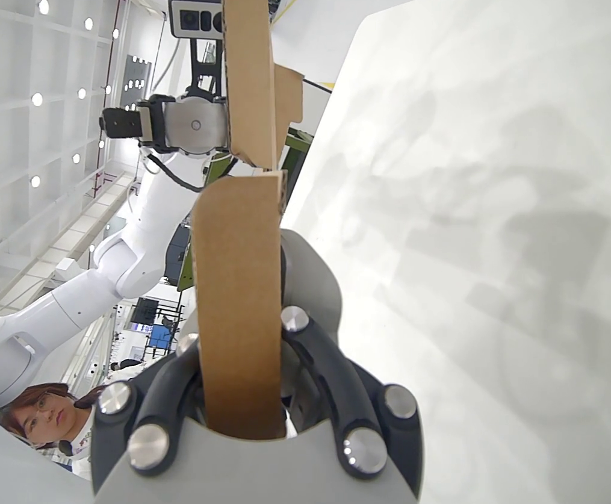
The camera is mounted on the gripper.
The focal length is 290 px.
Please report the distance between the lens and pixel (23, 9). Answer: 2.970m or so.
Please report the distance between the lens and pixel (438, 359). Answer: 0.246m or so.
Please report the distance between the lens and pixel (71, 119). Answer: 4.519m or so.
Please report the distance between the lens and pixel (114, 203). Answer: 5.491m or so.
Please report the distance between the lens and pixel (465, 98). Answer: 0.268m or so.
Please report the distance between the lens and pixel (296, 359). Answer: 0.086m or so.
